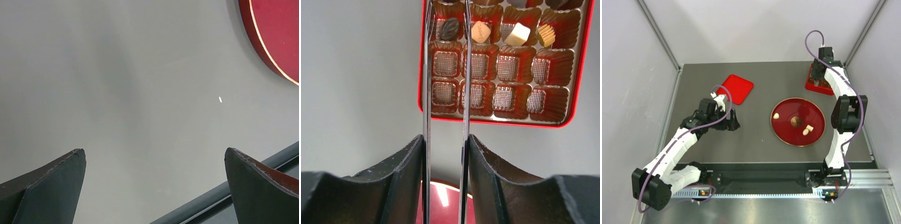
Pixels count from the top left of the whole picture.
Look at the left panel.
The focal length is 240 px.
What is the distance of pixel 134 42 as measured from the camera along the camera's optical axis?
268 millimetres

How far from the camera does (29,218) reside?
8.4 cm

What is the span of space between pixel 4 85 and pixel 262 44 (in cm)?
29.1

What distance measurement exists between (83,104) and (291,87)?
30.8cm

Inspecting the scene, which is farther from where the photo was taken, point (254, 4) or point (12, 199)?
point (254, 4)

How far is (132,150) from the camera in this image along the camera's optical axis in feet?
0.933

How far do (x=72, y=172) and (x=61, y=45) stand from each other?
0.519ft

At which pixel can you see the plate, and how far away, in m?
(285, 67), 0.350 m

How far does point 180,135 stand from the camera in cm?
30.5

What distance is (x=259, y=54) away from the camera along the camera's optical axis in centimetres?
32.5

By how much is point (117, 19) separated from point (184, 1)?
84 millimetres

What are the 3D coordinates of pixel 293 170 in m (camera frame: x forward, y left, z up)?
(0.394, -0.242, -0.099)

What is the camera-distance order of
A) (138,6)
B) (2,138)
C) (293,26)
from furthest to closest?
(293,26), (138,6), (2,138)

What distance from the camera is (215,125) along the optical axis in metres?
0.324

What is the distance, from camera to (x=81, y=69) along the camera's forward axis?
252 millimetres

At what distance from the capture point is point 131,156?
0.285 metres

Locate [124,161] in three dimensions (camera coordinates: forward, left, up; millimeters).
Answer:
(283, 29, -58)

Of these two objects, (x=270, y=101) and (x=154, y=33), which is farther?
(x=270, y=101)
